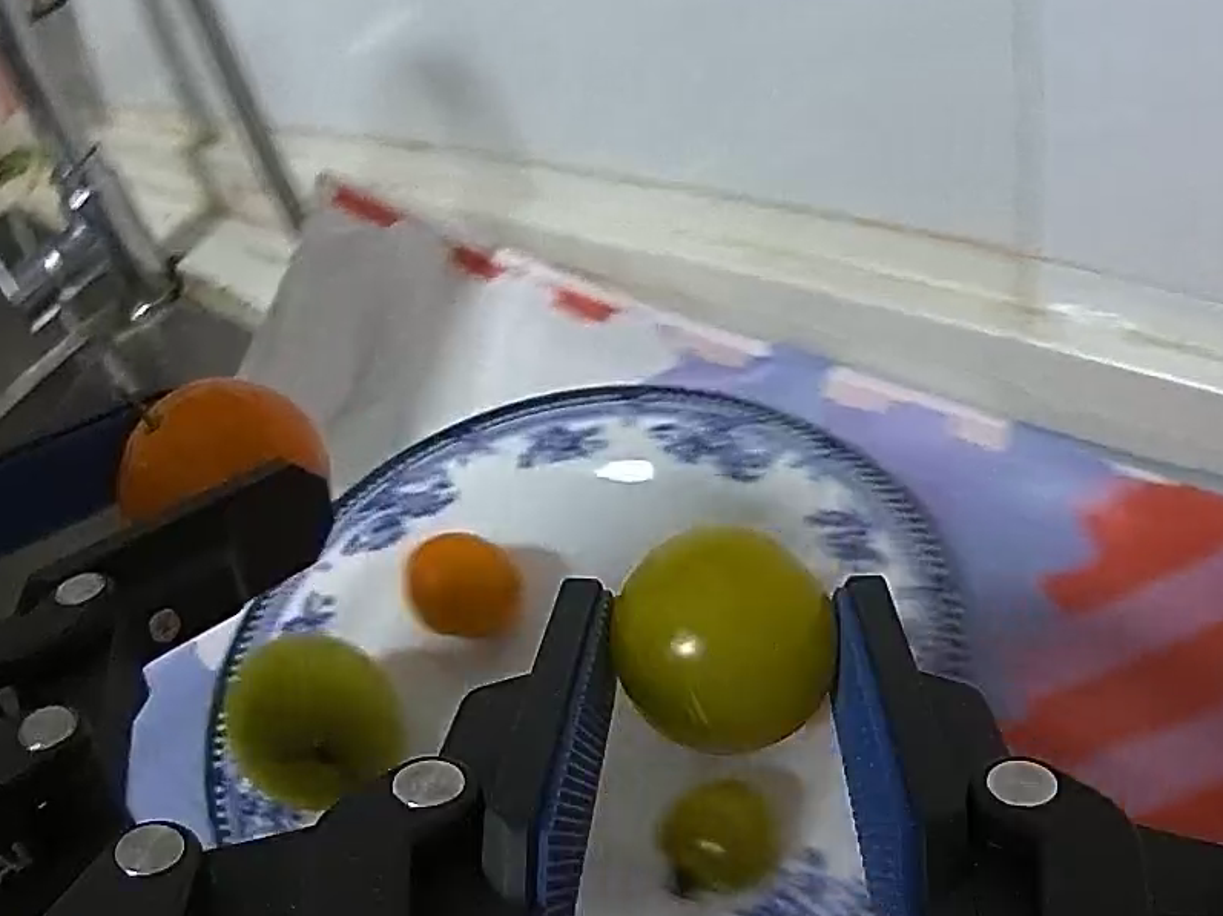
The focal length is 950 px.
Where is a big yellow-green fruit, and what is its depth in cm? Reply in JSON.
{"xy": [720, 628], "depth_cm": 10.8}
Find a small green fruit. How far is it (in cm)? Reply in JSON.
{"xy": [720, 843], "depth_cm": 18.9}
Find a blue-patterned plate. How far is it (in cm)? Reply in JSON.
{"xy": [583, 476], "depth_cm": 30.6}
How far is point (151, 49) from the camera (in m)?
0.514
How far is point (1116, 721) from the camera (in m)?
0.214
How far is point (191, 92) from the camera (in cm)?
51.3
